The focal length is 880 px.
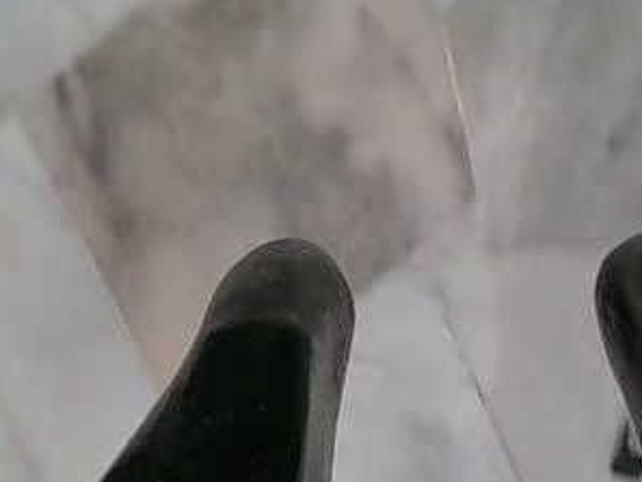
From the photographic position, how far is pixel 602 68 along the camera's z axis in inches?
25.33

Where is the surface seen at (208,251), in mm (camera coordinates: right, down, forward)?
(-83, 9, 652)

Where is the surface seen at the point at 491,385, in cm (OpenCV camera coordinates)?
(12.2, 10.4, 61.5)

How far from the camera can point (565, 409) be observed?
0.608 meters

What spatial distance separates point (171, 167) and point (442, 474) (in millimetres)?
302

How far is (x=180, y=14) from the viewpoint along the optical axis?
0.686 m

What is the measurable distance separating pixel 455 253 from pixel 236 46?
0.753 feet

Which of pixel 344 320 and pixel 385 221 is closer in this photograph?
pixel 344 320

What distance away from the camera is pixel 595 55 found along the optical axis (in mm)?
646

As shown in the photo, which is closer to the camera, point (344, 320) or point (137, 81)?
point (344, 320)

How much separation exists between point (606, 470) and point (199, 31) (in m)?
0.443

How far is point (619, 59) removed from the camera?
64.3 centimetres

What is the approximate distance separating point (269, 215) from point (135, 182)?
0.106m

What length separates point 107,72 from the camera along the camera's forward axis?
2.245 ft

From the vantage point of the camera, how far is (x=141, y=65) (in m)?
0.682

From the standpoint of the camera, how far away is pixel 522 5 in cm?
65.8

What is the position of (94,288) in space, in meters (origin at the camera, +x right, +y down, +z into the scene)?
(-0.170, 0.036, 0.658)

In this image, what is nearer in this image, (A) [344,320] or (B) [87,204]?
(A) [344,320]

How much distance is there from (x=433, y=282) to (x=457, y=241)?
1.36 inches

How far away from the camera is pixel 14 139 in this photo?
0.684m

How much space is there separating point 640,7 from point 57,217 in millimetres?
464
